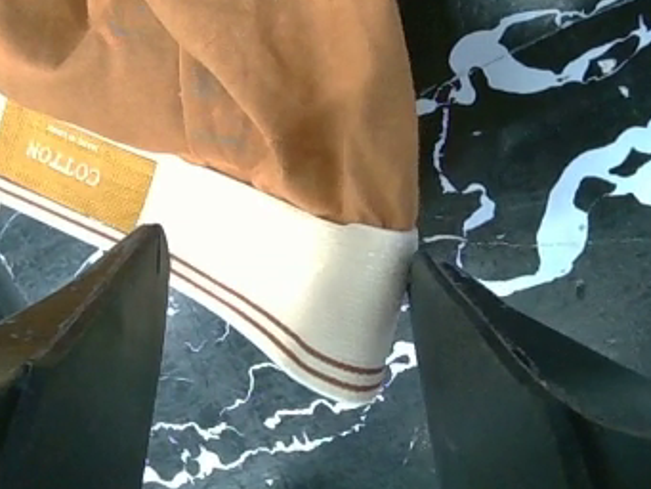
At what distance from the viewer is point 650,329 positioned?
0.19m

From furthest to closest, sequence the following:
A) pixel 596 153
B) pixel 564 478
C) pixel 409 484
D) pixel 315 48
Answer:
1. pixel 409 484
2. pixel 596 153
3. pixel 315 48
4. pixel 564 478

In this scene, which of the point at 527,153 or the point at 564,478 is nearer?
the point at 564,478

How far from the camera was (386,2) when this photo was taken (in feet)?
0.49

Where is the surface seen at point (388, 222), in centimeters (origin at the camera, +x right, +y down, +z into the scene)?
(1.3, -0.5, 15.9)

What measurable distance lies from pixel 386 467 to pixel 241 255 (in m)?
0.09

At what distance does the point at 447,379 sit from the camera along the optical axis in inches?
4.69

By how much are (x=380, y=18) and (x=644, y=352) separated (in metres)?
0.11

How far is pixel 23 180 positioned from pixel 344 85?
0.397 feet

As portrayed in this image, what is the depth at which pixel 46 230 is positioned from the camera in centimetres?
24.9

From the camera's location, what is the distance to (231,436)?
249 millimetres

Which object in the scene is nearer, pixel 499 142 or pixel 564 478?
pixel 564 478

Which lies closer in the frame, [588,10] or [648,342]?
[588,10]

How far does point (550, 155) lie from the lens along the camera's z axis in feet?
0.61

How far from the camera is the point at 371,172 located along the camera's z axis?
15.7 cm

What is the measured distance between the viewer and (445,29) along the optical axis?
0.602ft

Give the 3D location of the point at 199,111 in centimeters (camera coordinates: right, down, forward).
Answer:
(-3.2, -3.3, 18.5)

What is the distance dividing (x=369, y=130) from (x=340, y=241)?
0.03m

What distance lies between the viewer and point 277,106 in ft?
0.54

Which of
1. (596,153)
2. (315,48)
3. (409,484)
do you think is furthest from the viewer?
(409,484)

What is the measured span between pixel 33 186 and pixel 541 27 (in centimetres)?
15.4

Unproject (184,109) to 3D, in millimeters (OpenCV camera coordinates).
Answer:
(-36, -34, 186)
